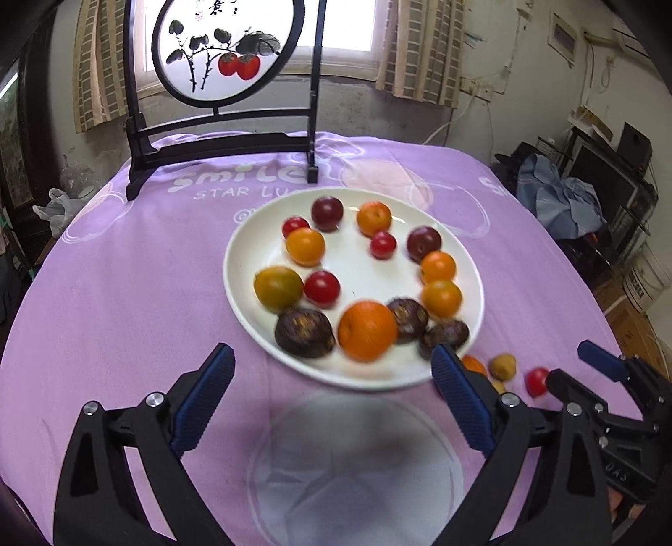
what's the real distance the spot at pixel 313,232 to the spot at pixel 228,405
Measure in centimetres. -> The estimated distance from the spot at pixel 228,405 to the spot at pixel 313,232 is 17.5 centimetres.
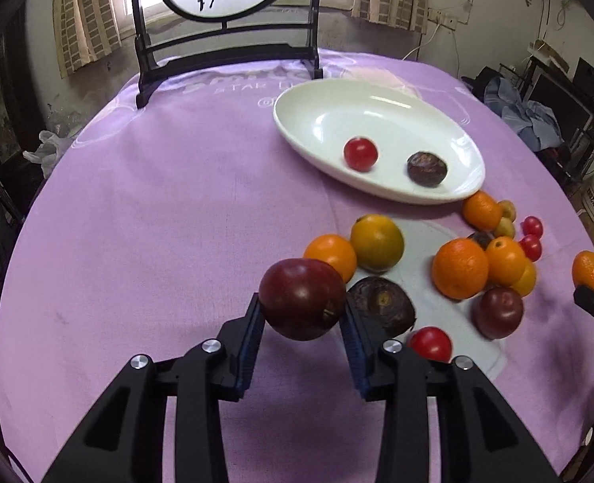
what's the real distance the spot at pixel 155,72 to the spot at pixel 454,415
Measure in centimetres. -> The estimated distance from the spot at pixel 454,415 to the spot at pixel 155,72 is 60.1 centimetres.
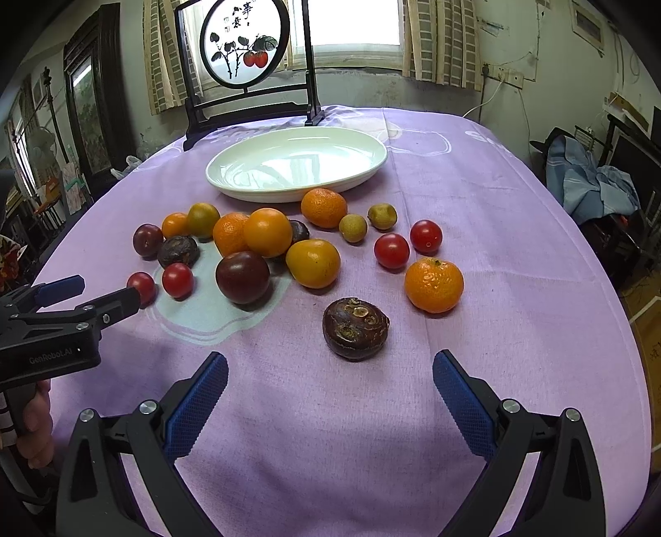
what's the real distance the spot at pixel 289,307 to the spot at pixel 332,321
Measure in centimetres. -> The estimated distance from the spot at pixel 332,321 to the spot at pixel 289,307 is 4.7 centimetres.
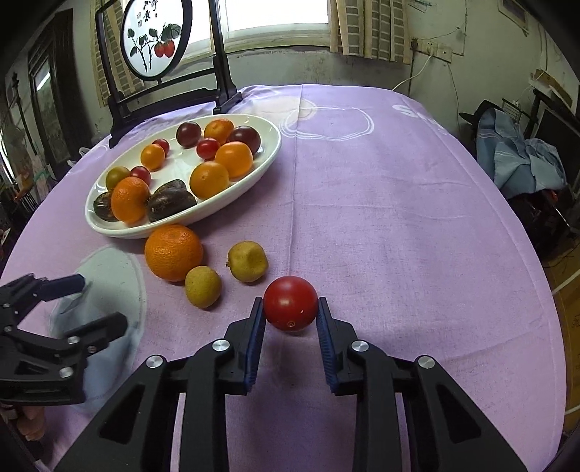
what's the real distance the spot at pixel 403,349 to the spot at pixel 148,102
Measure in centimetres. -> The estimated distance from the spot at pixel 148,102 to the spot at pixel 403,349 is 149.3 centimetres.
